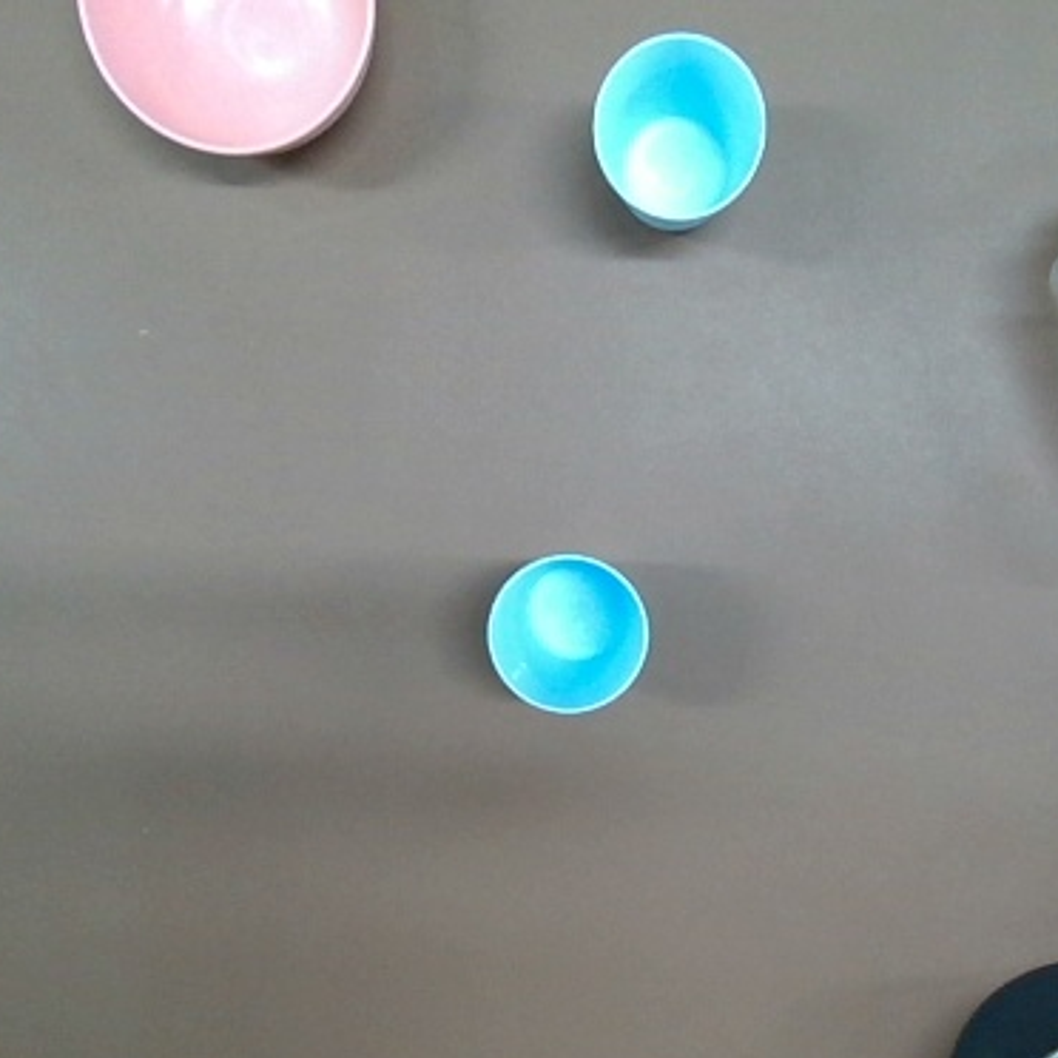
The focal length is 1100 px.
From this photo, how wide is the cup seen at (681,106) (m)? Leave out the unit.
0.08
